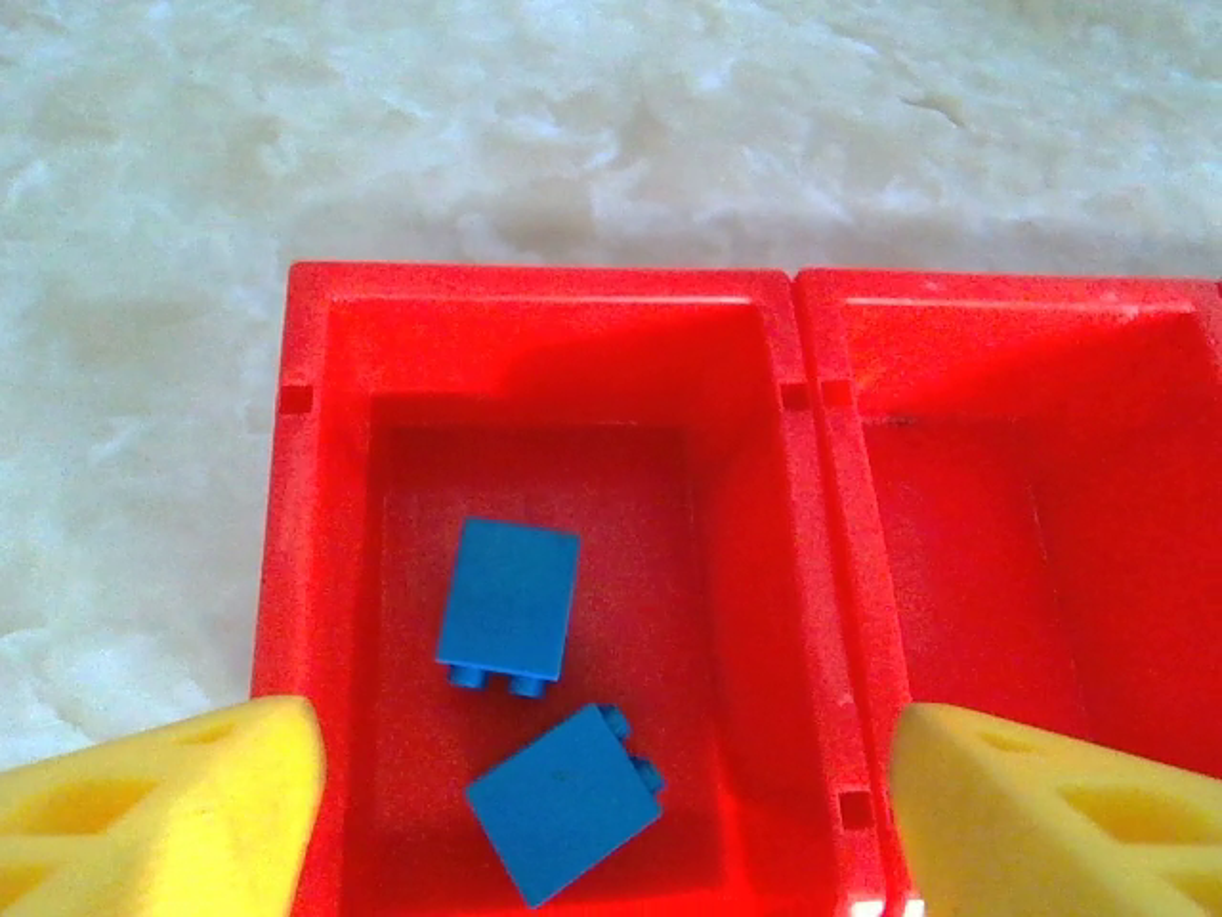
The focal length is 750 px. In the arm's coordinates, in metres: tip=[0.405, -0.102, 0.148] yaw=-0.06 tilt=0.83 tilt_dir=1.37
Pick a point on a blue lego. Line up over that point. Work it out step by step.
Blue lego: at (569, 797)
Going straight down, the gripper lands at: (541, 744)
Gap right in the picture ≈ 0.008 m
Gap up in the picture ≈ -0.013 m
Picture right, in the arm's axes = (cos(yaw), sin(yaw)) = (cos(-0.06), sin(-0.06)) = (0.998, -0.060)
Picture up, in the arm's axes = (-sin(yaw), cos(yaw)) = (0.060, 0.998)
Move = gap right × picture right + gap up × picture up = 0.008 × (0.998, -0.060) + (-0.013) × (0.060, 0.998) = (0.007, -0.013) m
New position = tip + move = (0.405, -0.102) + (0.007, -0.013) = (0.412, -0.115) m
Distance to move = √(0.007² + (-0.013)²) = 0.015 m
Lined up to begin with (within 0.02 m)? 0.015 < 0.02, so yes
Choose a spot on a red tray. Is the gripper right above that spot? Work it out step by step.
Red tray: at (930, 488)
Going straight down, the gripper lands at: (541, 744)
Gap right in the picture ≈ 0.131 m
Gap up in the picture ≈ 0.083 m
Picture right, in the arm's axes = (cos(yaw), sin(yaw)) = (cos(-0.06), sin(-0.06)) = (0.998, -0.060)
Picture up, in the arm's axes = (-sin(yaw), cos(yaw)) = (0.060, 0.998)
Move = gap right × picture right + gap up × picture up = 0.131 × (0.998, -0.060) + 0.083 × (0.060, 0.998) = (0.136, 0.075) m
New position = tip + move = (0.405, -0.102) + (0.136, 0.075) = (0.541, -0.027) m
Distance to move = √(0.136² + 0.075²) = 0.155 m
Lined up (within 0.02 m)? 0.155 ≥ 0.02, so no
